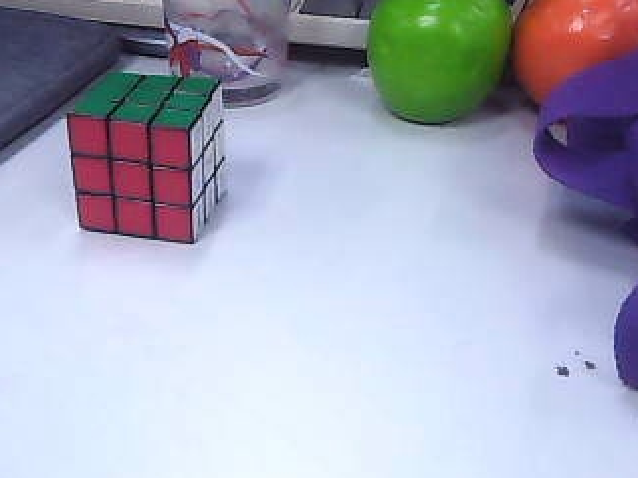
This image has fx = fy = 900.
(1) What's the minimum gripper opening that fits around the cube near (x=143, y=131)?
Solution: About 7.2 centimetres.
